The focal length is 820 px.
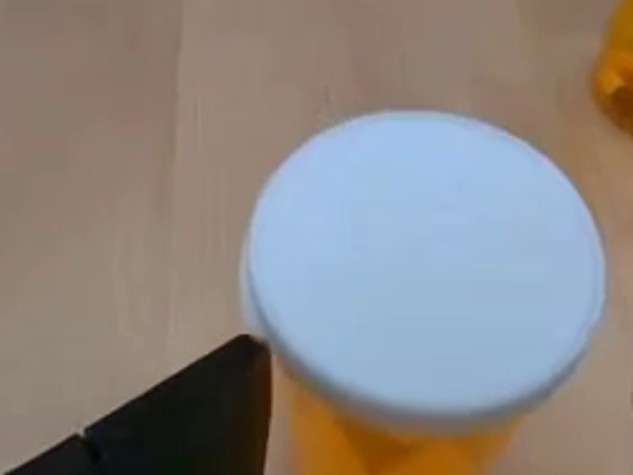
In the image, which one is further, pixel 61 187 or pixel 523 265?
pixel 61 187

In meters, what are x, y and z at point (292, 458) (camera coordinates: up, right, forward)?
(-0.040, -0.004, 0.149)

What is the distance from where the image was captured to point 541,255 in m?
0.099

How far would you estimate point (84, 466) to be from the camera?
6.9 centimetres

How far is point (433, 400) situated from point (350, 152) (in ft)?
0.117

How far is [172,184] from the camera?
18.9 centimetres

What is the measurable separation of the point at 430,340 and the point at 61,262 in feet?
0.350

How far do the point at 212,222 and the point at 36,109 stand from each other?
56 mm

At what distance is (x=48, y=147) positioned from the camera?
195 millimetres

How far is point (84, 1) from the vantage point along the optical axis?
22.5 centimetres

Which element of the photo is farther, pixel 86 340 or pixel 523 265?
pixel 86 340

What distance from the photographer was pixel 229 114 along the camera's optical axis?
0.203m

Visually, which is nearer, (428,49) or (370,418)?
(370,418)

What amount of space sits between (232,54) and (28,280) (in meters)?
0.081

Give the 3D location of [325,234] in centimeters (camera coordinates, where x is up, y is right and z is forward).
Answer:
(0.0, 0.1, 10.1)

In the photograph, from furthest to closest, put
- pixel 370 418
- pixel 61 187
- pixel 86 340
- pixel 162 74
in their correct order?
1. pixel 162 74
2. pixel 61 187
3. pixel 86 340
4. pixel 370 418

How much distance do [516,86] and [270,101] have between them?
0.065 m

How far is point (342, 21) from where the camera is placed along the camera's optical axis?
8.83 inches

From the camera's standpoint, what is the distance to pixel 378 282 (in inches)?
3.83

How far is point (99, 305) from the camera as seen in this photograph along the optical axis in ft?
0.559

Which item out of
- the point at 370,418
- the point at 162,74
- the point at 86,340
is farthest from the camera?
the point at 162,74

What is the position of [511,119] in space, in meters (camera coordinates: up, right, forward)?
(0.030, 0.050, 0.205)
